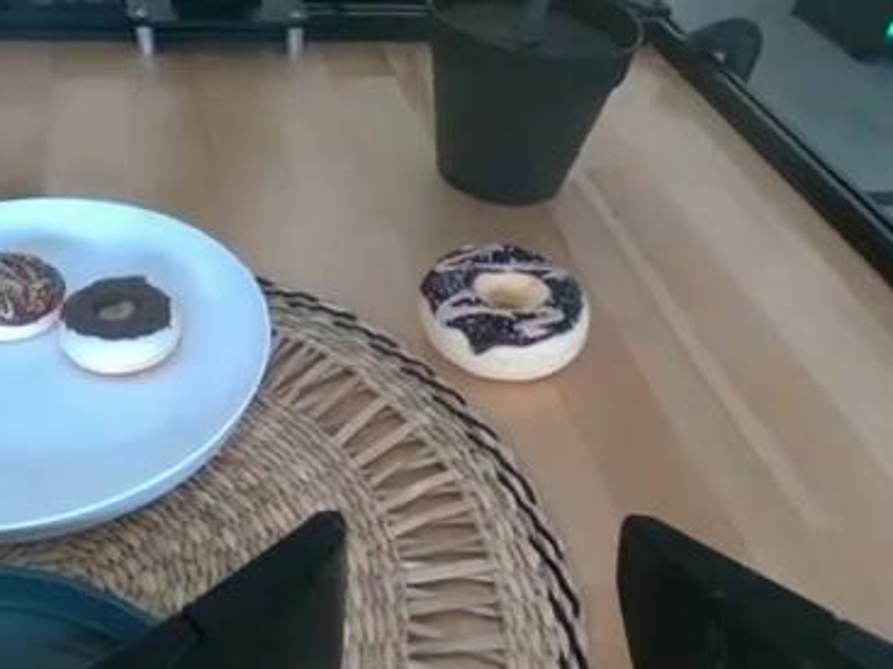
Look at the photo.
With sorted(objs, key=lambda o: o.x), would the brown drizzled donut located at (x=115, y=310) appear after or before a detection at the image's centre column?
before
If I flick the brown drizzled donut sideways toward whichever left-or-right border of the image is farthest, does it go left or right?
right
